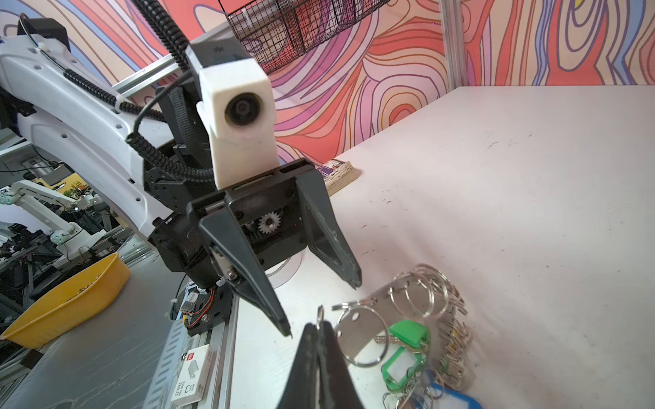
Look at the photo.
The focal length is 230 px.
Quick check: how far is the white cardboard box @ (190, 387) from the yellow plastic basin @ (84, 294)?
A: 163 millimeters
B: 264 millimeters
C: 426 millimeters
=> C
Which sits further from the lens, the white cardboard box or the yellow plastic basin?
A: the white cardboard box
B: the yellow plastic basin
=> B
